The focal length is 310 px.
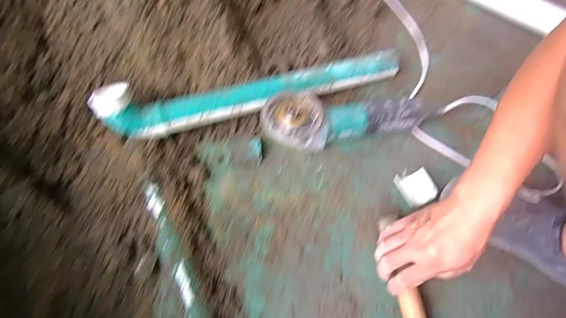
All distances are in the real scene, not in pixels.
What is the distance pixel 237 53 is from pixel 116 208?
33.7cm

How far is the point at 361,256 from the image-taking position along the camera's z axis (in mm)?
486

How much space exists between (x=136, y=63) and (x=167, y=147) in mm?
161

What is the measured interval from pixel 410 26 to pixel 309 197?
1.549 ft

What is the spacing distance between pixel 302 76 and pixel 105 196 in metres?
0.394

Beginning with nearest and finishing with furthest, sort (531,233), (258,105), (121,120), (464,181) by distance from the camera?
(464,181), (531,233), (121,120), (258,105)

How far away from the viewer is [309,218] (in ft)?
1.684

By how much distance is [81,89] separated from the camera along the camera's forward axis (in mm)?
565

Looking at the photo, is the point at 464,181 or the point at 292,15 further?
the point at 292,15

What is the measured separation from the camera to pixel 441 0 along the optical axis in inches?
29.17

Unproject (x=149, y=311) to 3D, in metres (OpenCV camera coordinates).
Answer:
(-0.195, 0.223, 0.447)

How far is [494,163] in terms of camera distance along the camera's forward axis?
35.6 cm

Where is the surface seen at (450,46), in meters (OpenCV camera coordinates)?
(0.370, -0.249, 0.677)

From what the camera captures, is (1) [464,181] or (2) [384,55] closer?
(1) [464,181]

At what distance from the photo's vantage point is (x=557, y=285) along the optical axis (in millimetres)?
467

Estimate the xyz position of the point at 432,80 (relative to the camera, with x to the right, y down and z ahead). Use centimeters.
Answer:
(31.7, -16.6, 64.9)

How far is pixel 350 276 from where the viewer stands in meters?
0.471

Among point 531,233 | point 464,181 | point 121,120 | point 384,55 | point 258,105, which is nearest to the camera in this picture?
point 464,181

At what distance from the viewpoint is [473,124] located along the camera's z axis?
23.07 inches

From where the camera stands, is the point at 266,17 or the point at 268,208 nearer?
the point at 268,208

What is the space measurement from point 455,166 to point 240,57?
0.440 metres

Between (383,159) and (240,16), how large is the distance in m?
0.385

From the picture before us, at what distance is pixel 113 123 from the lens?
1.618ft
